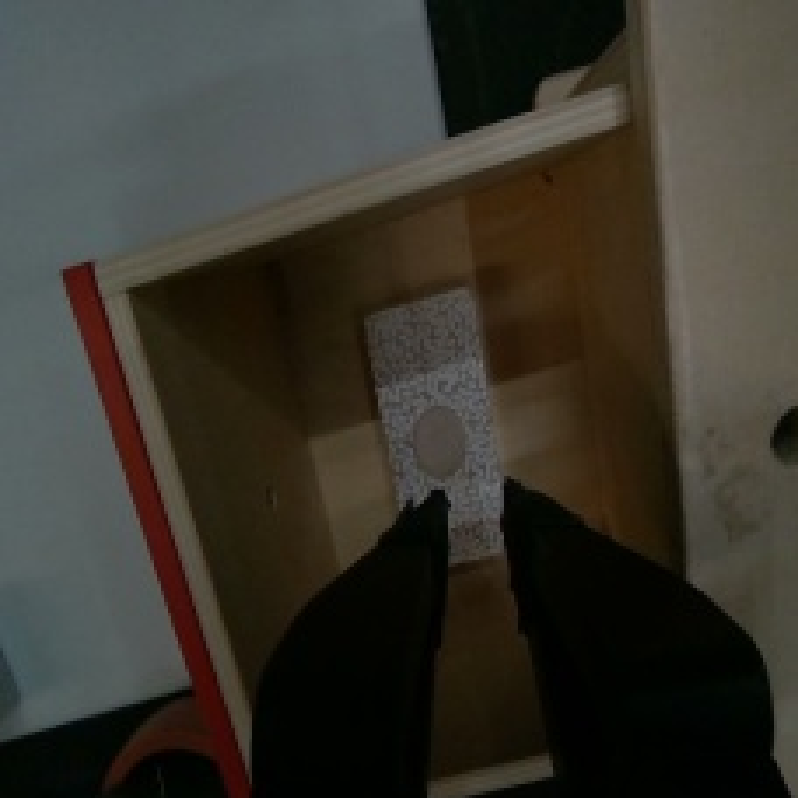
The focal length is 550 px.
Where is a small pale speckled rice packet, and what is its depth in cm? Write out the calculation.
Location: (435, 379)
Endpoints: (386, 438), (496, 419)
Size in pixels = sqrt((496 - 386)^2 + (438 - 419)^2) = 112 px
True size: about 3.7 cm
Distance from the camera = focal length * true size / size in pixels = 550 * 3.7 / 112 = 18.2 cm
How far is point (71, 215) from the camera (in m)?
0.193
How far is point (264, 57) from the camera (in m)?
0.185
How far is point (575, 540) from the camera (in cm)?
10.7
